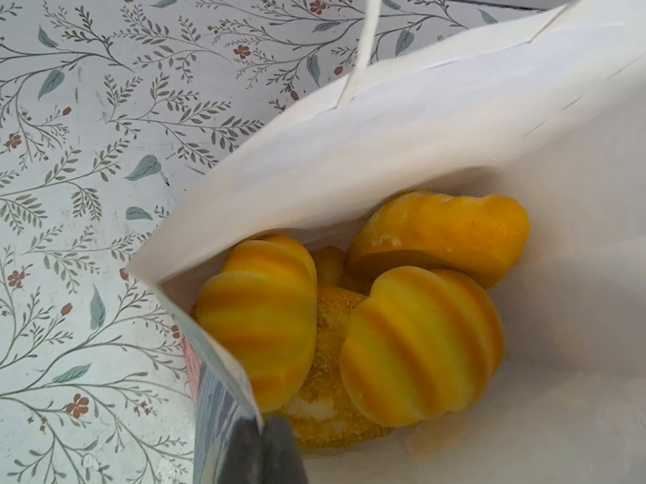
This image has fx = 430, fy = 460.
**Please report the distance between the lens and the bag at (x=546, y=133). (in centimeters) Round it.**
Around 21 centimeters.

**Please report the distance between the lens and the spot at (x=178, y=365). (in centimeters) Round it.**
Around 34 centimeters.

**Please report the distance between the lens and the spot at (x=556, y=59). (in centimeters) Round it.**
Around 15 centimeters.

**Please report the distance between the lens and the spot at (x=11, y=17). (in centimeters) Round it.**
Around 36 centimeters.

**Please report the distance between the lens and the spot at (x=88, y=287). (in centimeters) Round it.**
Around 33 centimeters.

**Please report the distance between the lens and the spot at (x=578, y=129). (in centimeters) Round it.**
Around 20 centimeters.

